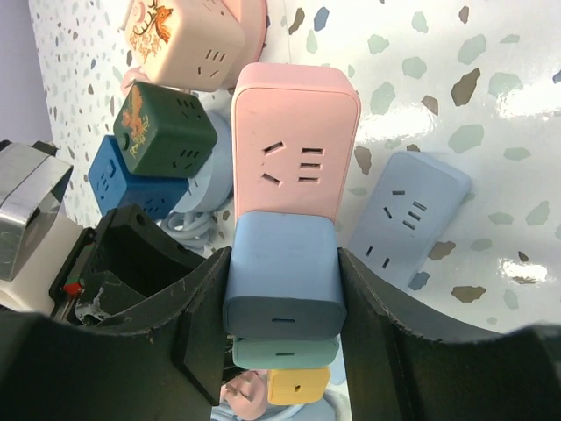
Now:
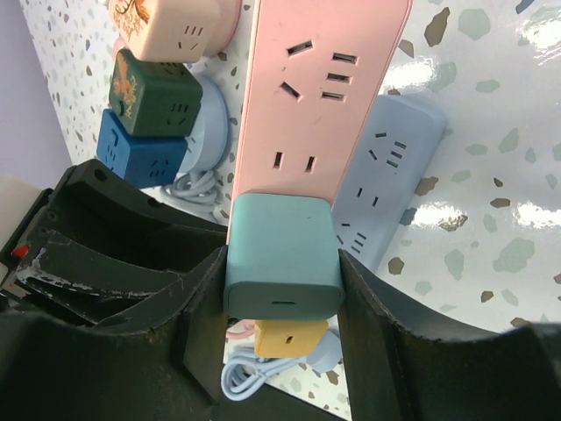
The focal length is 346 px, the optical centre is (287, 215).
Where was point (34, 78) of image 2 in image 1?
[33, 90]
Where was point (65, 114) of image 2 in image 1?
[60, 129]
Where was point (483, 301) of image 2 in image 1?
hidden
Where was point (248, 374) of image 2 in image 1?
out of view
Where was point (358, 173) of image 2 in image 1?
[369, 230]
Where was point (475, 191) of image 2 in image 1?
[496, 263]
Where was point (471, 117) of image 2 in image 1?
[496, 183]
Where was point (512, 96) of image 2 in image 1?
[544, 167]
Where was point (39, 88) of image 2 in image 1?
[36, 100]
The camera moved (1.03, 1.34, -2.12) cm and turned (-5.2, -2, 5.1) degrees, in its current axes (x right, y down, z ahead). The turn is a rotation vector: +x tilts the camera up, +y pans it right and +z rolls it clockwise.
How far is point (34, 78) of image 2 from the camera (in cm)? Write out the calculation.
Match in image 1: (33, 90)
Lens distortion: small
Without the rotation = (33, 90) rotated by (5.2, 2, -5.1) degrees = (31, 80)
Shift in x = 31 - 34 = -3 px, too small to triangulate
Estimated depth: about 67.9 cm
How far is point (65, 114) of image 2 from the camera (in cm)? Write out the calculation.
Match in image 1: (60, 129)
Lens distortion: small
Without the rotation = (60, 129) rotated by (5.2, 2, -5.1) degrees = (64, 118)
Shift in y = 118 - 114 = 4 px, too small to triangulate
Estimated depth: about 63.9 cm
